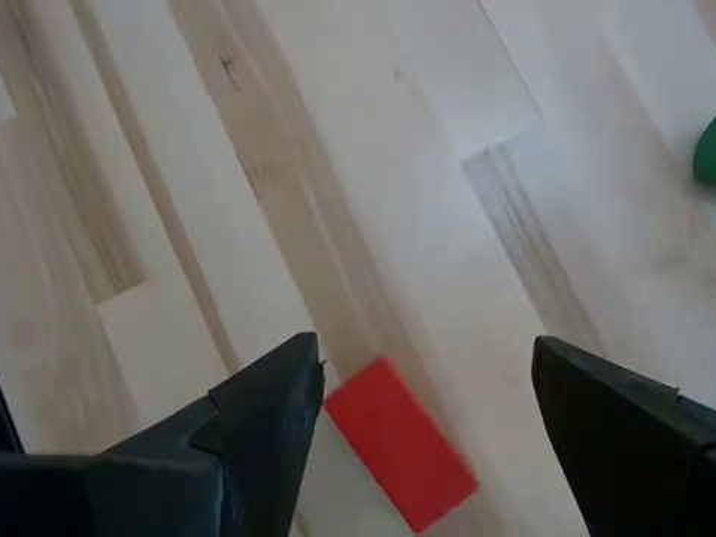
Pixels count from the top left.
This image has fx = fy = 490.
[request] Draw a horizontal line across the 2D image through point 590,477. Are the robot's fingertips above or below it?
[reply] above
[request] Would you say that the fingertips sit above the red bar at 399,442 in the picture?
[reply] yes
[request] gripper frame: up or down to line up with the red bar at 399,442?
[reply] down
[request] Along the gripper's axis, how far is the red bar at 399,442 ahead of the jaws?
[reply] 4.9cm
